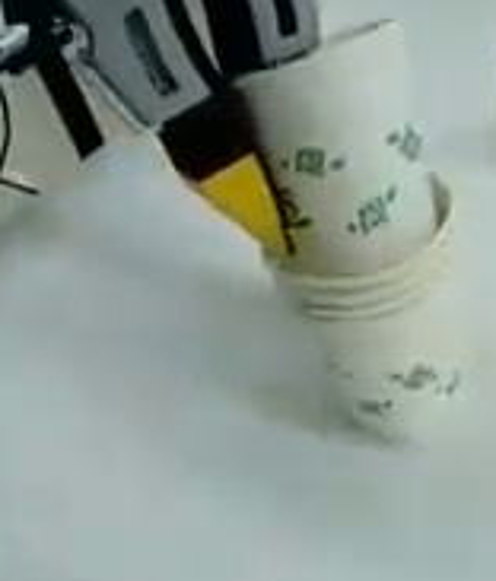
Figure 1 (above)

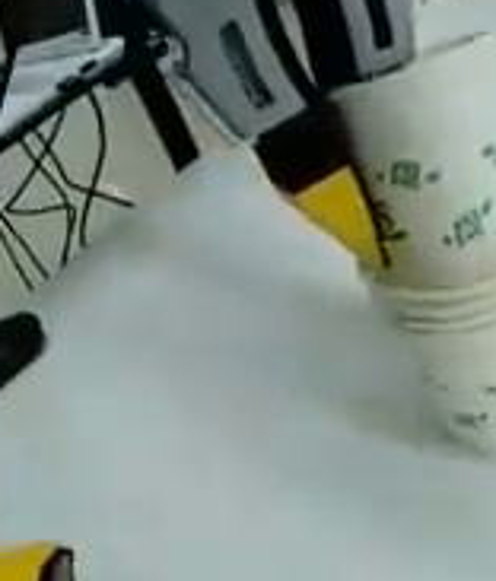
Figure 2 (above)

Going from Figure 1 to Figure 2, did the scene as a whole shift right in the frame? Yes
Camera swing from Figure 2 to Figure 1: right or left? Right
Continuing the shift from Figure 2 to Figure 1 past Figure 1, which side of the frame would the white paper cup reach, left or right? Left
